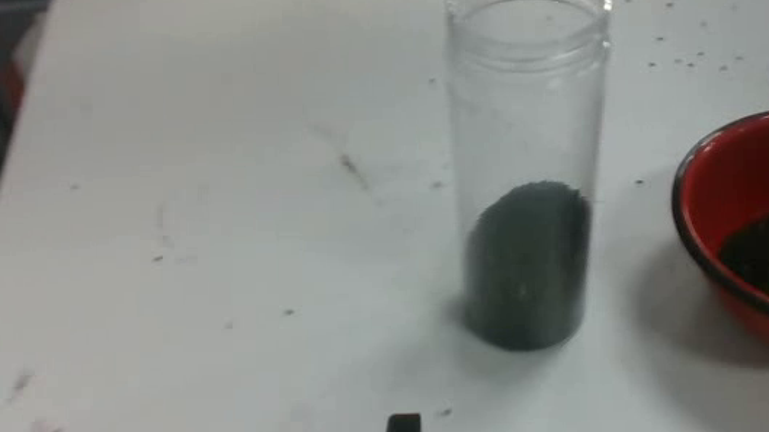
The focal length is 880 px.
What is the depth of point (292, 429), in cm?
41.6
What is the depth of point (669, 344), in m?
0.44
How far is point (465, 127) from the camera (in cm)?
34.6
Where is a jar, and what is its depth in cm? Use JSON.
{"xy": [526, 153], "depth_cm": 34.2}
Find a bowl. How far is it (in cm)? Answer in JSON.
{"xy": [755, 165], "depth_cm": 46.3}
